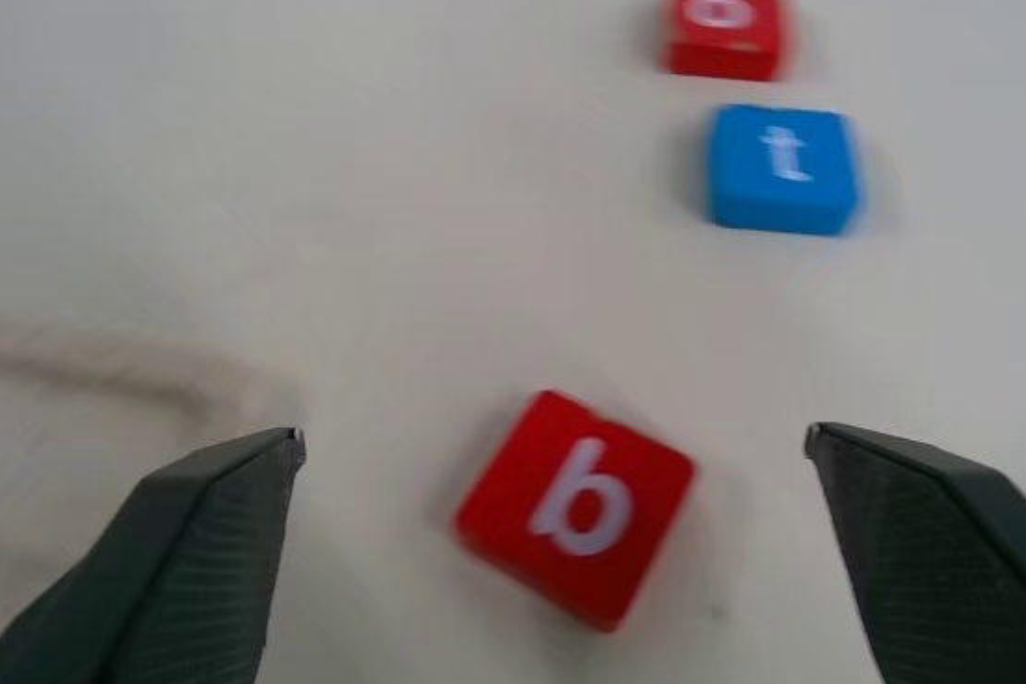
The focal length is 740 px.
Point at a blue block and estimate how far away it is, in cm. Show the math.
Position in the image: (783, 164)
Edge pixels: (708, 165), (856, 175)
Size in the image = sqrt((856 - 708)**2 + (175 - 165)**2) = 148 px
True size ~ 3.2 cm
Depth = focal length * true size / size in the image = 740 * 3.2 / 148 = 16.0 cm
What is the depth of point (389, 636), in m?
0.121
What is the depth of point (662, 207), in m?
0.168
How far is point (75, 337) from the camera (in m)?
0.155
